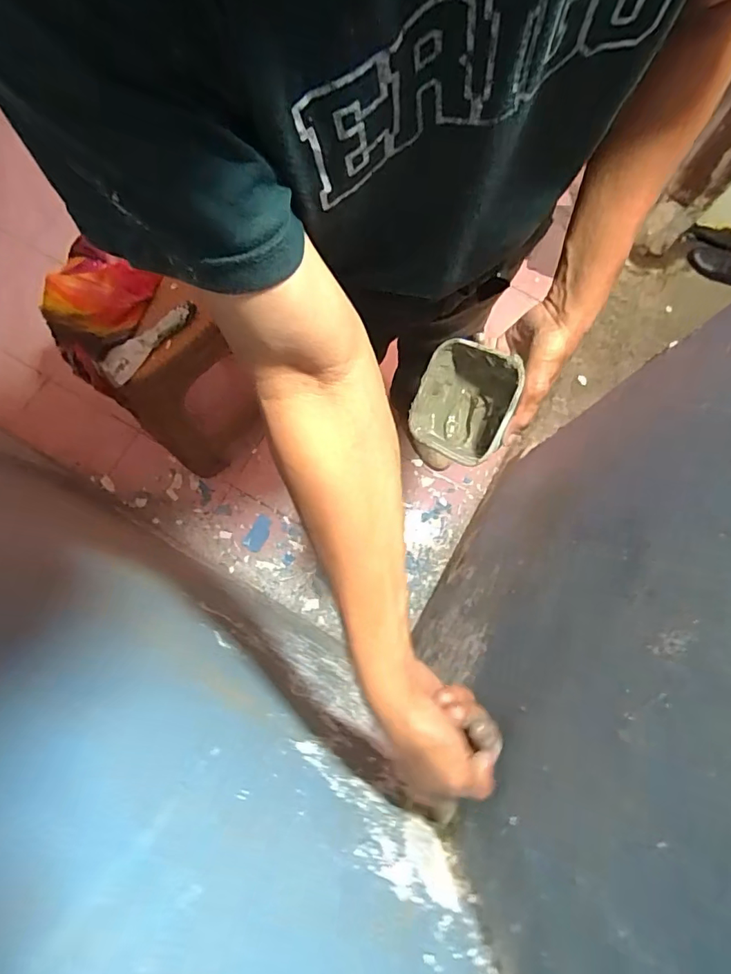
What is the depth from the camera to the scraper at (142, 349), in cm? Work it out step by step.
Edge pixels: (106, 379), (186, 301)
Real size across the line of sight ≈ 20.3 cm
Apparent size = √((186 - 106)² + (379 - 301)²) = 112 px
Focal length ≈ 500 px
Depth = focal length × real size / apparent size = 500 × 20.3 / 112 = 90.6 cm
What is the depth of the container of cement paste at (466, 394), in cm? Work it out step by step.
Edge pixels: (489, 347), (446, 461)
Real size across the line of sight ≈ 13.2 cm
Apparent size = √((489 - 446)² + (461 - 347)²) = 122 px
Depth = focal length × real size / apparent size = 500 × 13.2 / 122 = 54.1 cm
